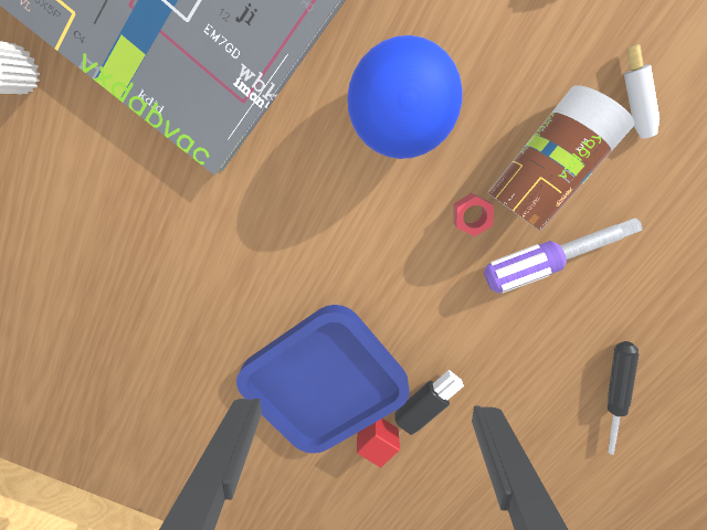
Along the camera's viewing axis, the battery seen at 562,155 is 185 mm out.
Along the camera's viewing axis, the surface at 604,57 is 198 mm out.
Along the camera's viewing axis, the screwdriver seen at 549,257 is 218 mm out.
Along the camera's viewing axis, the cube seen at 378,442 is 264 mm out.
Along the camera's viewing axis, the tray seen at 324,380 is 269 mm out.
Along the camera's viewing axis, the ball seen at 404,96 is 160 mm out.
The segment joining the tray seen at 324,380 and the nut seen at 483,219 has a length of 143 mm.
